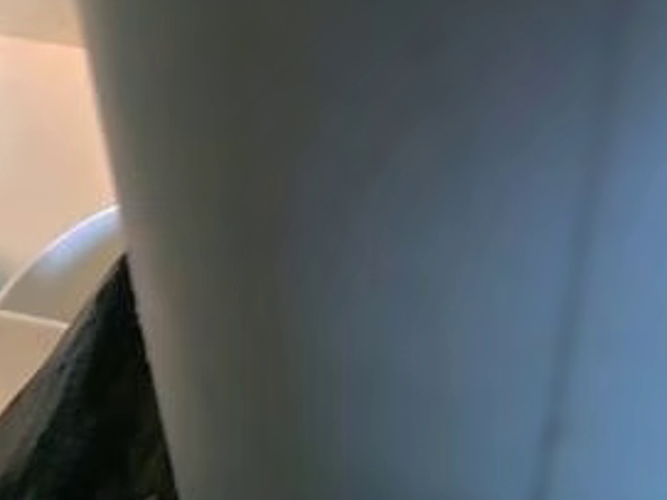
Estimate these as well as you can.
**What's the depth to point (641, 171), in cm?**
4.6

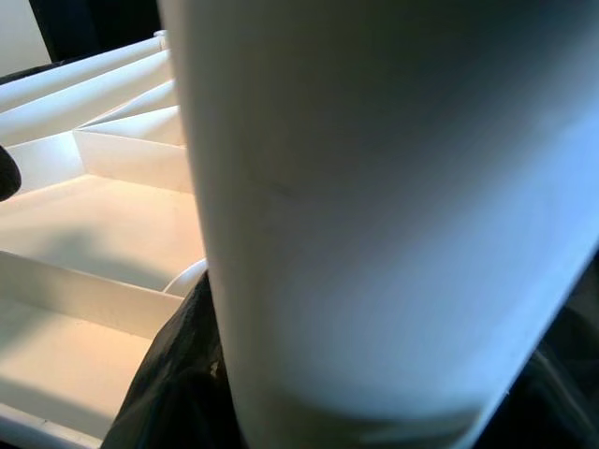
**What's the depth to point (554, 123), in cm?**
4.4

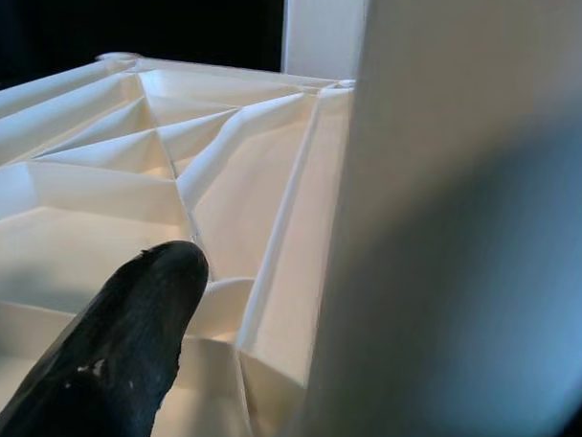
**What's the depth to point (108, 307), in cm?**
6.5

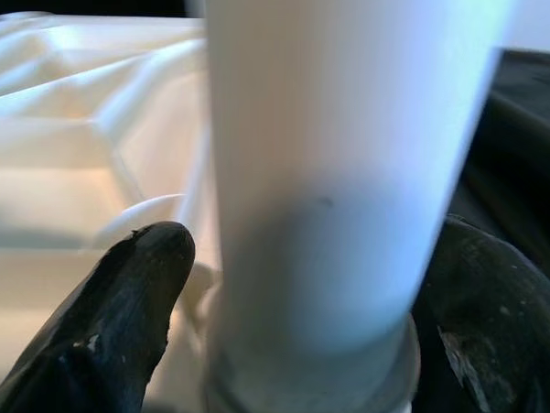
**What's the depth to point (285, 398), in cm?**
7.7

